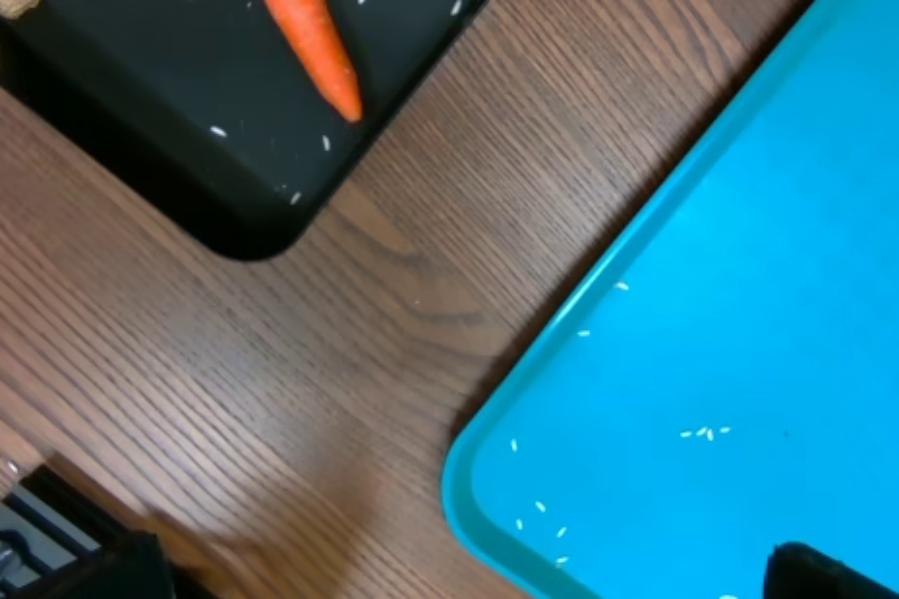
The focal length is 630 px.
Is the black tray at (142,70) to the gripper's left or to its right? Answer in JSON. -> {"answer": "left"}
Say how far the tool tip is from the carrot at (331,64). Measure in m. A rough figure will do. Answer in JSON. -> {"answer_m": 0.21}
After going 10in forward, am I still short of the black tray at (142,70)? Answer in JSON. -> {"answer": false}
